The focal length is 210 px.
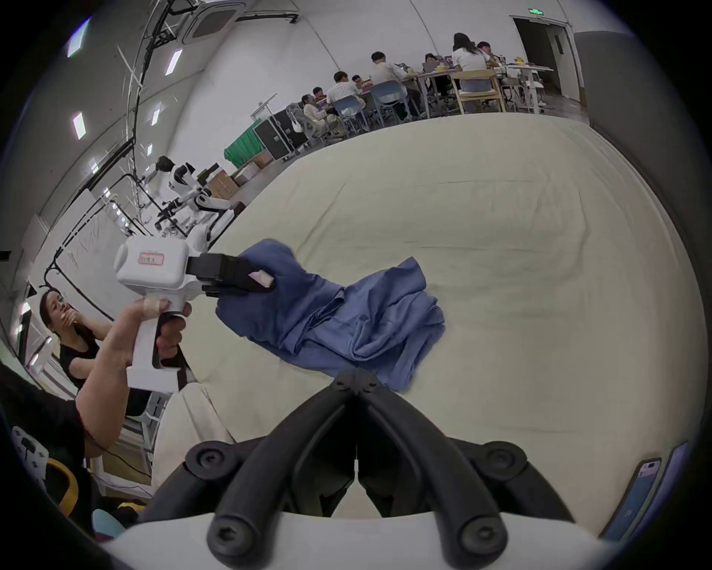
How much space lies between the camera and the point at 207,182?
532.6 centimetres

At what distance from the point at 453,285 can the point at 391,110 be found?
3594mm

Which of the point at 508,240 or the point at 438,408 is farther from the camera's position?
the point at 508,240

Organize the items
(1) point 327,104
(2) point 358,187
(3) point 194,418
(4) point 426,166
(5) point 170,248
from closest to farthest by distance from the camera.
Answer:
1. (5) point 170,248
2. (3) point 194,418
3. (4) point 426,166
4. (2) point 358,187
5. (1) point 327,104

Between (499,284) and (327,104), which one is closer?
(499,284)

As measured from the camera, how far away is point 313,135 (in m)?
3.148

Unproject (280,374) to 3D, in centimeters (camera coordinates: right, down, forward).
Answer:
(-13.0, 15.4, 33.1)

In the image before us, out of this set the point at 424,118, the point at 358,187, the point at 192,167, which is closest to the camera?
the point at 358,187

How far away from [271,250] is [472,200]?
1.300 ft

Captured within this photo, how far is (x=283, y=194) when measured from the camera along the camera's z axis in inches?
37.46

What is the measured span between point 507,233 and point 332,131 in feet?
14.052

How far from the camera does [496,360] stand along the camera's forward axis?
0.679 feet

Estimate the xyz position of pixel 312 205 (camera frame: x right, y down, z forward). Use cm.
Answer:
(-15.0, -27.4, 68.3)

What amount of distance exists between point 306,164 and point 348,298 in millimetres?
1217

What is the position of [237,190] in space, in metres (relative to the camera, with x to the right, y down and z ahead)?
(-3.951, -3.164, 5.913)

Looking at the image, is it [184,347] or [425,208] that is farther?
[184,347]

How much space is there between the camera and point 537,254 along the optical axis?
0.817 feet

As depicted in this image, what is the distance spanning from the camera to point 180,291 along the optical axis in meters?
0.192

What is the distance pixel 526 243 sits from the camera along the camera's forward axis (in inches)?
10.57

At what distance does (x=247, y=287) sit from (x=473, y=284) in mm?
314

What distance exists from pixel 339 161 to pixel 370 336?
35.84 inches

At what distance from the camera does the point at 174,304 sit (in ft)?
0.640

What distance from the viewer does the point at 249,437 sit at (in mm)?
274
